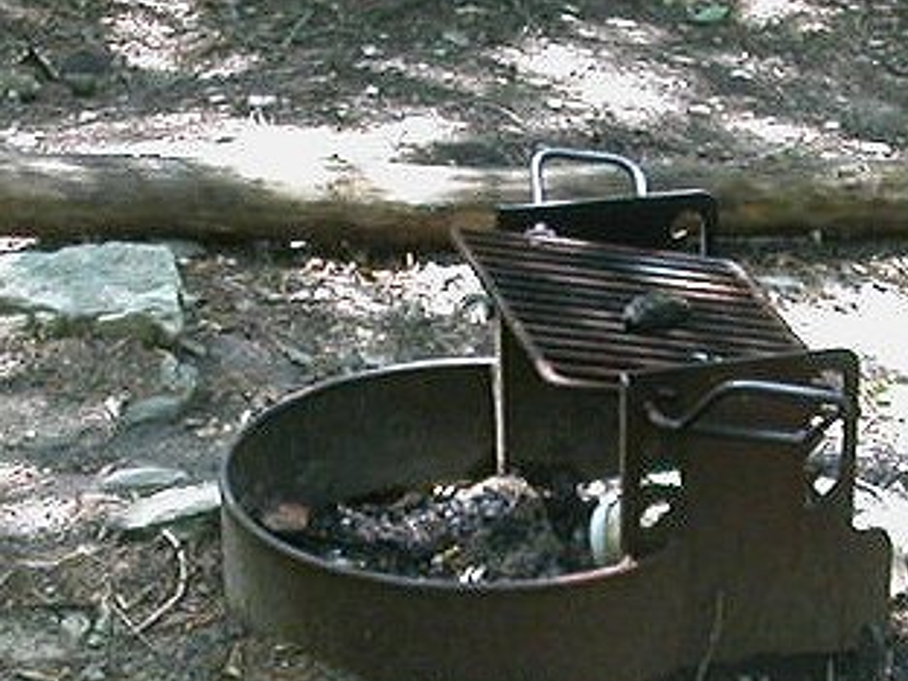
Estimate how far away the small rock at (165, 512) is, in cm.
447.3
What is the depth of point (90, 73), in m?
7.15
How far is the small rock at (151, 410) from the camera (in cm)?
496.5
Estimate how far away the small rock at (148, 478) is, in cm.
465.6
